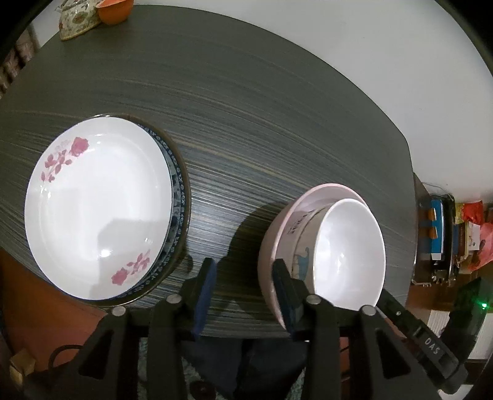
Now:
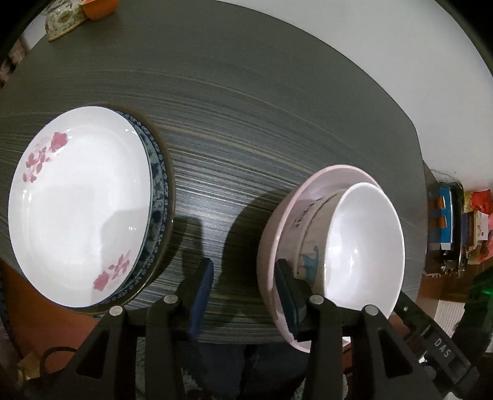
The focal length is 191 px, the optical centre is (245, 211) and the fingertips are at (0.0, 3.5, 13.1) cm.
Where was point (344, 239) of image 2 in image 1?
[332, 245]
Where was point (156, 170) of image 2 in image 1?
[173, 181]
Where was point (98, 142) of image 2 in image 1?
[118, 150]
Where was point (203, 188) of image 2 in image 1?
[212, 198]
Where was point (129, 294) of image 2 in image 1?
[145, 289]
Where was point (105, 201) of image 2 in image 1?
[123, 205]
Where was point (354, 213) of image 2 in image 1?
[340, 223]
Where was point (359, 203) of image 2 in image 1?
[344, 216]
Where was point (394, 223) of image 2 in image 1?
[376, 234]
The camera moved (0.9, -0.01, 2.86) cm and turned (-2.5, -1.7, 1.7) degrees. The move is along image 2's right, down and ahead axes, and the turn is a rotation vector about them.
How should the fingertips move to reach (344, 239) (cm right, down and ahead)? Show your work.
Same point in image 1: (332, 245)
Lens distortion: too large to triangulate
Depth ≈ 15.3 cm
Right of the camera ≈ 8.9 cm
Down from the camera ≈ 2.5 cm
Offset = (right, down, depth) − fingertips = (8.9, 2.5, 15.3) − (0.0, 3.5, 13.1) = (8.9, -1.0, 2.2) cm
Would the fingertips close on that exact spot? no
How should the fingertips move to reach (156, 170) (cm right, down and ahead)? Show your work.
Same point in image 1: (173, 181)
Lens distortion: too large to triangulate
Depth ≈ 14.0 cm
Right of the camera ≈ -7.2 cm
Down from the camera ≈ -3.3 cm
Offset = (right, down, depth) − fingertips = (-7.2, -3.3, 14.0) − (0.0, 3.5, 13.1) = (-7.2, -6.8, 0.9) cm
Would the fingertips close on that exact spot? no
